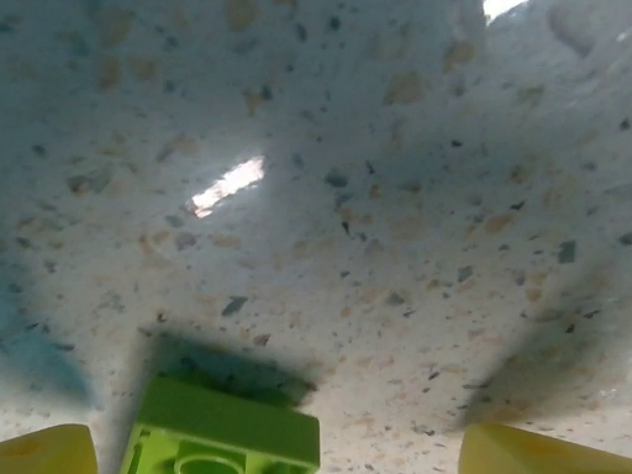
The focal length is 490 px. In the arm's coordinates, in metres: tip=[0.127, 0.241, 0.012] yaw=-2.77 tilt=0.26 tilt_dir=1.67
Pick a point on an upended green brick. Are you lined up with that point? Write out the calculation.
Upended green brick: at (214, 462)
Where the gripper would land: (276, 448)
Gap right in the image ≈ -0.011 m
Gap up in the image ≈ 0.001 m
Image right, in the arm's axes = (cos(yaw), sin(yaw)) = (cos(-2.77), sin(-2.77)) = (-0.932, -0.363)
Image up, in the arm's axes = (-sin(yaw), cos(yaw)) = (0.363, -0.932)
Move = gap right * image right + gap up * image up = -0.011 * (-0.932, -0.363) + 0.001 * (0.363, -0.932) = (0.011, 0.003) m
New position = tip + move = (0.127, 0.241) + (0.011, 0.003) = (0.138, 0.244) m
Distance to move = sqrt(0.011^2 + 0.003^2) = 0.011 m
Lined up (within 0.02 m)? 0.011 < 0.02, so yes
